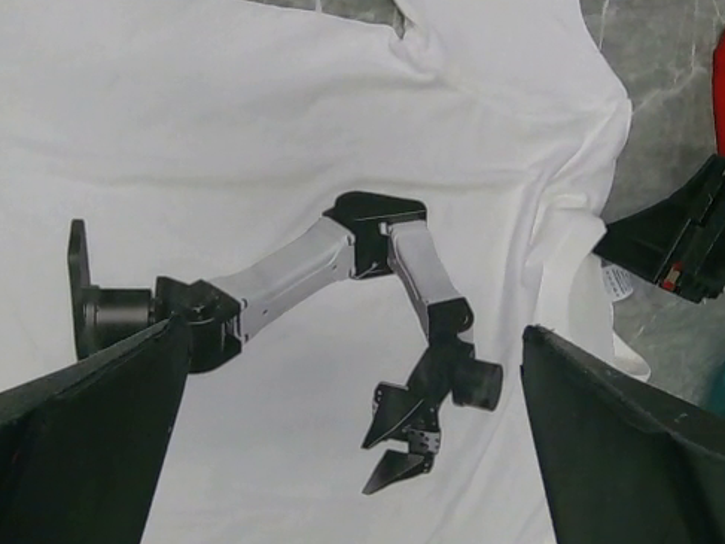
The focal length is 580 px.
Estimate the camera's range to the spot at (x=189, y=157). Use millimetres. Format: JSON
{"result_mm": 372}

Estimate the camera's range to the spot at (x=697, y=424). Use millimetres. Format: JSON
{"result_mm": 83}

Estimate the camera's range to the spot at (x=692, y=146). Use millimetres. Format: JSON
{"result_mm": 552}

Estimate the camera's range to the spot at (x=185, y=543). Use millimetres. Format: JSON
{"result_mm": 368}

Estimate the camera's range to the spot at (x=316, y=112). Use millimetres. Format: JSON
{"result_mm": 406}

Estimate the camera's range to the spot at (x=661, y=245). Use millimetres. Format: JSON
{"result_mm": 421}

